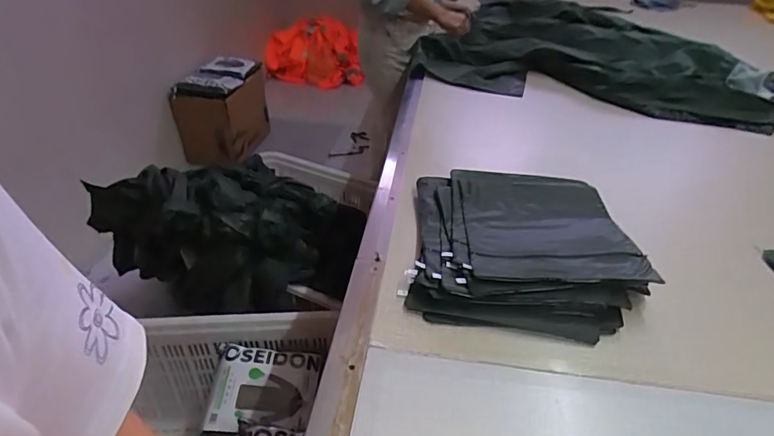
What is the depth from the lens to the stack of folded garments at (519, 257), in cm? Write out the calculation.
Opposite edges: (417, 250), (664, 280)
Real size parallel to the image plane: about 41.2 cm
Apparent size = sqrt((664 - 417)^2 + (280 - 250)^2) = 249 px
Focal length: about 460 px
Distance from the camera = focal length * real size / apparent size = 460 * 41.2 / 249 = 76.1 cm
